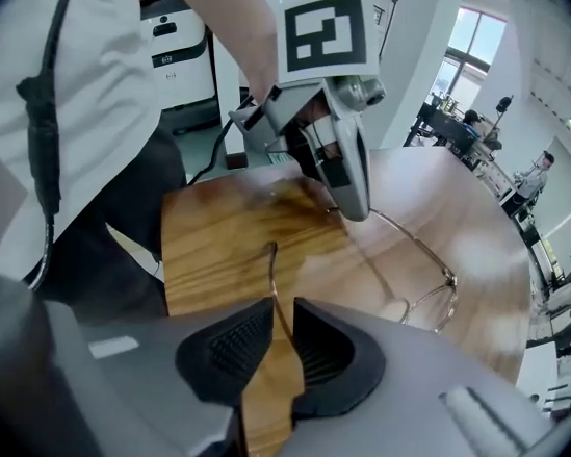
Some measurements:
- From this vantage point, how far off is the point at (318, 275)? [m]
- 0.148 m, roughly.
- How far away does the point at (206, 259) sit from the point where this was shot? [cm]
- It's 14.4 cm away.
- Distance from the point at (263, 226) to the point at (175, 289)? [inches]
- It comes to 4.3 in.
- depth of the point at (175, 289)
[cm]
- It's 12.4 cm away.
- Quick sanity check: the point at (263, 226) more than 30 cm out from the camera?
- no
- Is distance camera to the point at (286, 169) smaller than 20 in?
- yes
